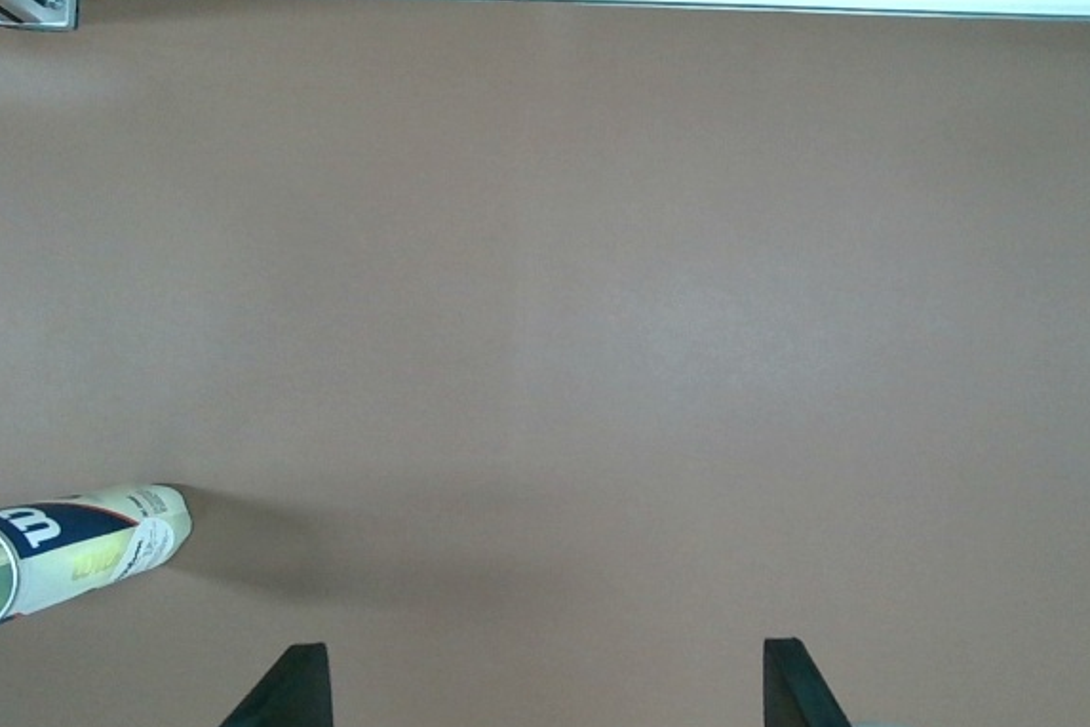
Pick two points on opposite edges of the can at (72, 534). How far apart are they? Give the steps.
Real size ≈ 6.9 cm
Endpoints: (60, 499), (92, 588)
Size in the image = sqrt((92 - 60)^2 + (588 - 499)^2) = 95 px
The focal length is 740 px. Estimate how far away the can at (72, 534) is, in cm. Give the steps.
Distance from the camera = focal length * real size / size in the image = 740 * 6.9 / 95 = 53.7 cm
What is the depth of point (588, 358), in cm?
65.2
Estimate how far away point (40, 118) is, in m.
0.656
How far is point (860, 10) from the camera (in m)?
0.658
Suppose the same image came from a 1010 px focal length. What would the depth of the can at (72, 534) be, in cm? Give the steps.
Distance from the camera = focal length * real size / size in the image = 1010 * 6.9 / 95 = 73.4 cm
